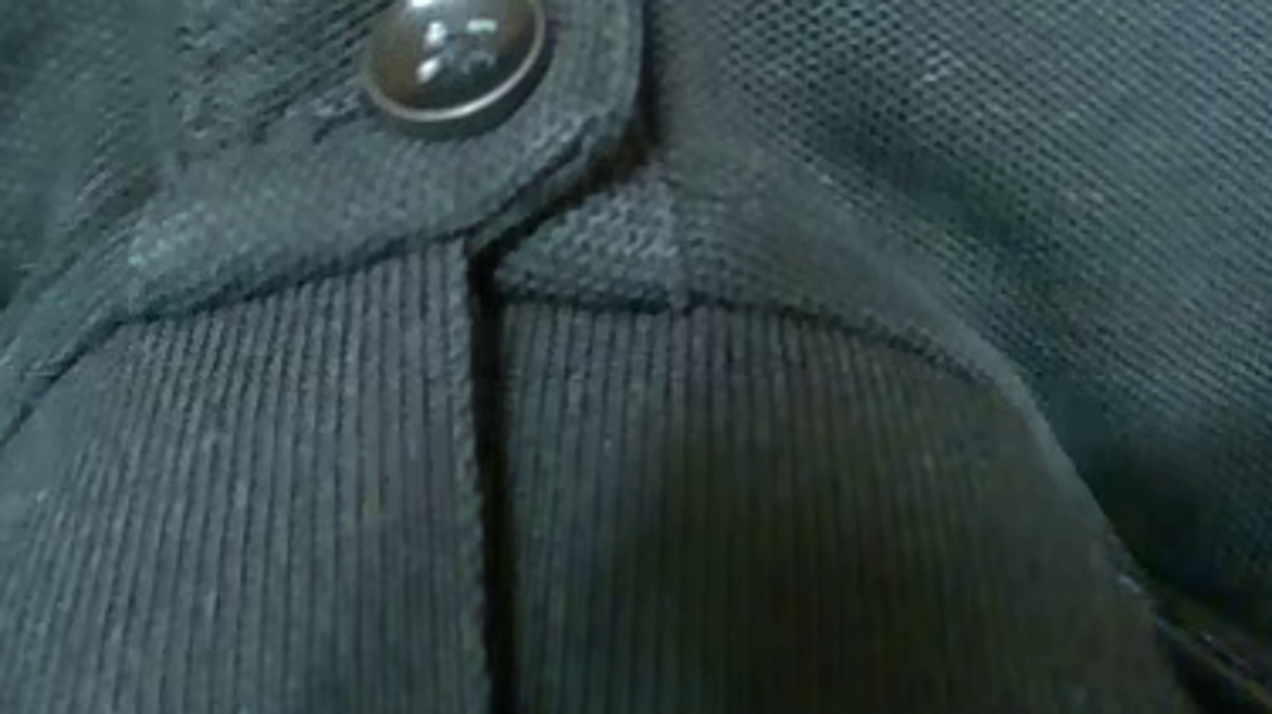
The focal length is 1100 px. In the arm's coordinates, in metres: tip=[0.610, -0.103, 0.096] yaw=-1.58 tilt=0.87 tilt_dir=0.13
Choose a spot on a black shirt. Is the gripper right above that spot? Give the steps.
Black shirt: at (844, 380)
Spot straight below the gripper: (549, 627)
Gap right in the image ≈ 0.023 m
Gap up in the image ≈ 0.012 m
Image right, in the arm's axes = (cos(yaw), sin(yaw)) = (cos(-1.58), sin(-1.58)) = (-0.009, -1.000)
Image up, in the arm's axes = (-sin(yaw), cos(yaw)) = (1.000, -0.009)
Move = gap right · image right + gap up · image up = 0.023 · (-0.009, -1.000) + 0.012 · (1.000, -0.009) = (0.012, -0.023) m
Goal = tip + move = (0.610, -0.103) + (0.012, -0.023) = (0.622, -0.126) m
Length of the move = √(0.012² + (-0.023)²) = 0.026 m
Lined up (within 0.02 m)? 0.026 ≥ 0.02, so no
